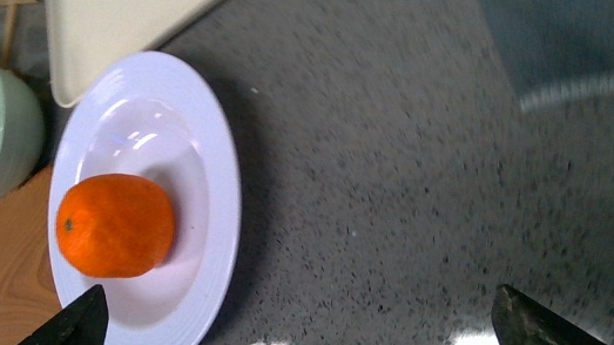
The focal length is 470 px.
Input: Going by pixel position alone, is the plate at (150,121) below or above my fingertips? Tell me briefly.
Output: The plate at (150,121) appears above the fingertips in the photo.
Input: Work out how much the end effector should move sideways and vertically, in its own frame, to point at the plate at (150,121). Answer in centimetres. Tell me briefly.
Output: It's 7.8 centimetres to the left and 4.9 centimetres down.
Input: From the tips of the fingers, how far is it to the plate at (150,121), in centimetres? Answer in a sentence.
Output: Measured from the fingertips, the plate at (150,121) is 24.5 centimetres away.
